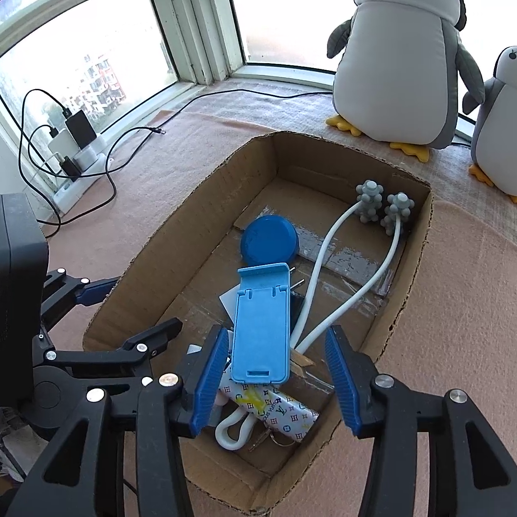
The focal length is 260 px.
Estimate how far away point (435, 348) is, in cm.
17.2
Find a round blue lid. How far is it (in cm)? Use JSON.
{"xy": [268, 239], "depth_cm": 21.3}
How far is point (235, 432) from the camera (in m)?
0.151
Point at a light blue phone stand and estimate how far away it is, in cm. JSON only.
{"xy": [261, 328], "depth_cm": 15.5}
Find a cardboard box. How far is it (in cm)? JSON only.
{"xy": [403, 291], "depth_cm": 14.4}
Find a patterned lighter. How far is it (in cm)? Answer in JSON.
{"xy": [274, 409], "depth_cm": 13.5}
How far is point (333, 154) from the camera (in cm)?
21.2
